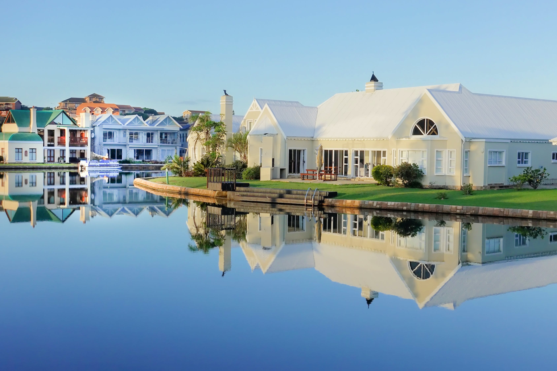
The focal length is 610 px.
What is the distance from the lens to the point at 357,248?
17344 mm

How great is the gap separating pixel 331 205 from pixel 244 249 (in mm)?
11290

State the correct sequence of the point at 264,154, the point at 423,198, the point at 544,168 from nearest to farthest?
1. the point at 423,198
2. the point at 544,168
3. the point at 264,154

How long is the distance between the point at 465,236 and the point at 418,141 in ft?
43.0

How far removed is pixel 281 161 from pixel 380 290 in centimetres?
2617

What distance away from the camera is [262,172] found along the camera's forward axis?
37.2m

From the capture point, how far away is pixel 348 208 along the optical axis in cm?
2719

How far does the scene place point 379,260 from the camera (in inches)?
609

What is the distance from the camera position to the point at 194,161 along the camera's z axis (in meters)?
51.2

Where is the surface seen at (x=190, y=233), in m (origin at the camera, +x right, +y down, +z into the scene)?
(-2.93, 1.60, 20.28)

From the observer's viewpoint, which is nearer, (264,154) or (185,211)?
(185,211)

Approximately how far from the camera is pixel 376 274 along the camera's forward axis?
45.8 feet

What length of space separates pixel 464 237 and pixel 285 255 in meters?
6.03

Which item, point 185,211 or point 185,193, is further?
point 185,193

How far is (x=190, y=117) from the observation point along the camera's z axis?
48.6 m

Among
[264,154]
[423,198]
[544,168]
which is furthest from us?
[264,154]

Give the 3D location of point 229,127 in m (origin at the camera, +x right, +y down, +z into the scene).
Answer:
(-3.64, -4.34, 45.69)

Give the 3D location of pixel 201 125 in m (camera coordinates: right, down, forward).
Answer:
(-5.78, -4.52, 45.69)

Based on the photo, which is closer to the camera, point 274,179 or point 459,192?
point 459,192

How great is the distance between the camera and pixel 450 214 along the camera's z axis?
2483 cm

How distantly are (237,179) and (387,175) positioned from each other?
1127cm

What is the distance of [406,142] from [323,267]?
18.5 m

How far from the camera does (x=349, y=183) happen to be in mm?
32969
